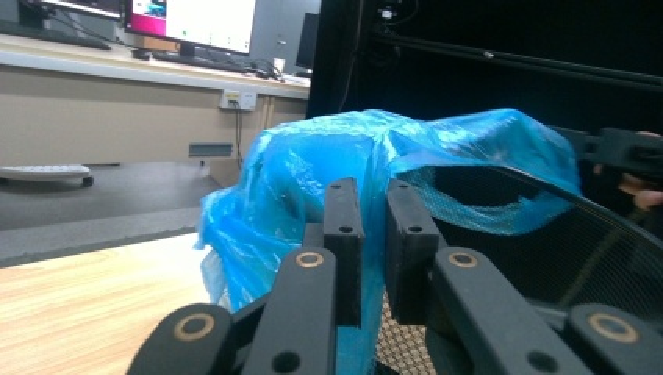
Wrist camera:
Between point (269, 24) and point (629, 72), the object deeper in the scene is point (269, 24).
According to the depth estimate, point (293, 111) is 1.78 m from the camera.
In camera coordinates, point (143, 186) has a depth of 1.87 m.
